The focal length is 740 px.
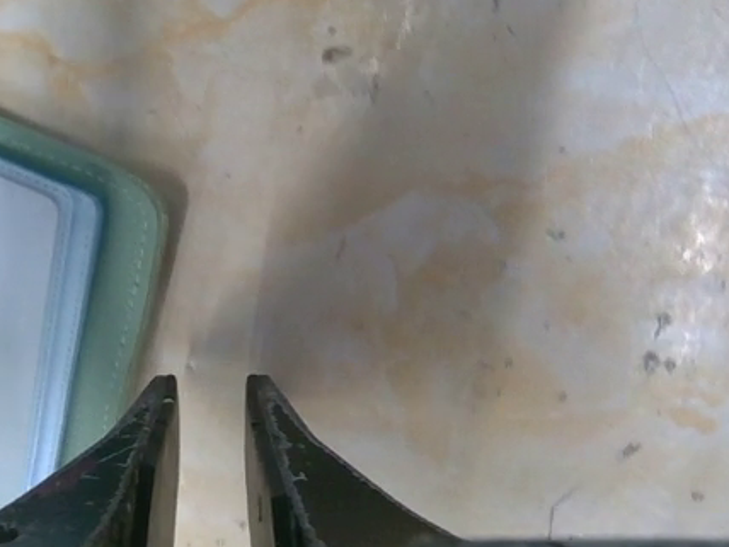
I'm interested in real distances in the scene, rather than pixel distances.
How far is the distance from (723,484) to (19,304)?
5.36 inches

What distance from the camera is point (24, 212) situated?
0.14 m

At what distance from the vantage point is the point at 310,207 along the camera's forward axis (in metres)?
0.13

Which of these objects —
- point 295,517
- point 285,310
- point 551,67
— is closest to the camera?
point 295,517

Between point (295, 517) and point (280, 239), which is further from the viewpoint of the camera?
point (280, 239)

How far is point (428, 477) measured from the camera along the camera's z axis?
0.15 m

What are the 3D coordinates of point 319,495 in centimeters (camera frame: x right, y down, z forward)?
(-0.5, 2.6, 8.6)

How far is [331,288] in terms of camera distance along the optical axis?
13.9cm

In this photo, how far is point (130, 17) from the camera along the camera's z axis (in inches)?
5.06

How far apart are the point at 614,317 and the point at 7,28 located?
0.402ft

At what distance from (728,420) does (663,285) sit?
0.03 meters

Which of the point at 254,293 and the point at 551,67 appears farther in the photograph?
the point at 254,293

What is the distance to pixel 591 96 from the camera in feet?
0.39

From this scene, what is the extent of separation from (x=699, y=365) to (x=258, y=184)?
0.08 metres

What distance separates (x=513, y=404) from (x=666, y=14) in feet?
0.22

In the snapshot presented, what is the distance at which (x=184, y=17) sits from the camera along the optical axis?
0.13 m

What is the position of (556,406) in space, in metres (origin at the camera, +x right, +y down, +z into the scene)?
(0.033, 0.024, 0.138)

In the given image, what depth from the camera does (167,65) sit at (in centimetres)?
13.0

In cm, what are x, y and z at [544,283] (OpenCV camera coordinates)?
(2.9, 0.2, 13.1)

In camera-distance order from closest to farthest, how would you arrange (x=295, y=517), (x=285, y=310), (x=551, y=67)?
(x=295, y=517)
(x=551, y=67)
(x=285, y=310)

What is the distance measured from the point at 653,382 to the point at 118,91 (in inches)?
4.24

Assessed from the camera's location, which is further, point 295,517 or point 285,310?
point 285,310

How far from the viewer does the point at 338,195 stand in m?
0.13
